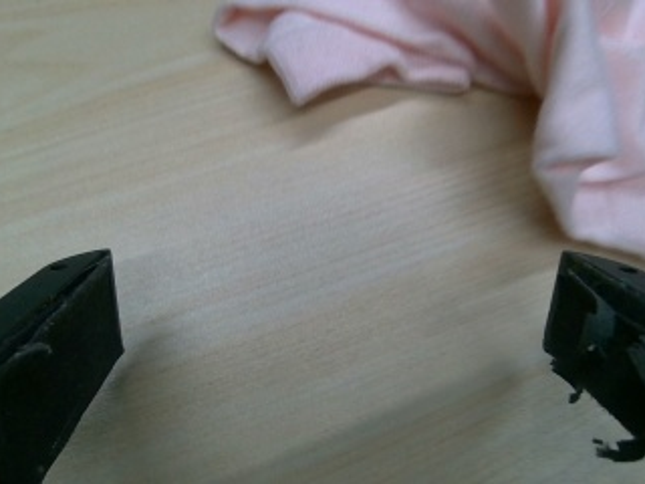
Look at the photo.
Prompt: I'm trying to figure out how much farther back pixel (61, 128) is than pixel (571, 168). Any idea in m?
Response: Approx. 0.023 meters.

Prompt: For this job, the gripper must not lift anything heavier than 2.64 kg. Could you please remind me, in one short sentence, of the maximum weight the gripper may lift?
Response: The gripper may lift at most 2.64 kg.

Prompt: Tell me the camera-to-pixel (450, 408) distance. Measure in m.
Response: Approx. 0.100 meters.

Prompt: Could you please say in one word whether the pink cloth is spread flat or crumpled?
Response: Crumpled

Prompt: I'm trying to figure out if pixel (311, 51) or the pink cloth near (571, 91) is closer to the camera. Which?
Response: The pink cloth near (571, 91).

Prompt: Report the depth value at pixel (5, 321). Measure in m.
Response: Approx. 0.058 meters.

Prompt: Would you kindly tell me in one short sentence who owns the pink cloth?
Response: I'm sorry, but I can't tell from the photo who owns it.

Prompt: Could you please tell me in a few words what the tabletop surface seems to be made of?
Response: Wood or wood-effect laminate

